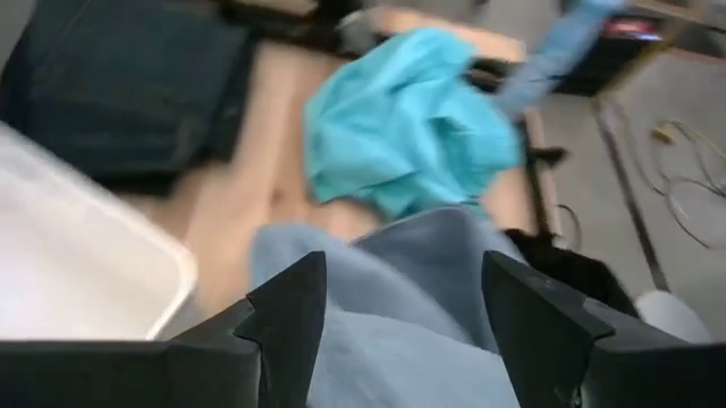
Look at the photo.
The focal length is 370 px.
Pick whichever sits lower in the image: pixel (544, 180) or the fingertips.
The fingertips
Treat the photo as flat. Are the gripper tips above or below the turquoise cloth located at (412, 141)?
Below
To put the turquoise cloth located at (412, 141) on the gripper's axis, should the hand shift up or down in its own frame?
Down
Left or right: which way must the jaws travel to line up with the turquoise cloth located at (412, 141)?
Right
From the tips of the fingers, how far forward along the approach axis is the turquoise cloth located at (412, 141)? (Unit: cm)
40.3 cm
